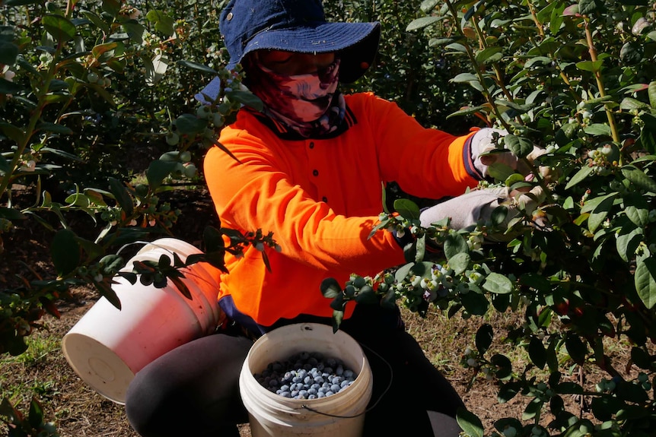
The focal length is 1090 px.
what is distance of the pile of blueberries seen at x=306, y=376 to the camera
Use feet. Digits only.
7.1
Is the gardening glove seen at x=482, y=206 farther from the camera than the surface at x=317, y=89, or is it the other way around?
surface at x=317, y=89
What's the range from the camera to the white bucket seen at x=139, y=325? Use feet. Digits only.
7.7
Which of the two, the hat brim seen at x=315, y=41 or the surface at x=52, y=362, is further from the camera?
surface at x=52, y=362
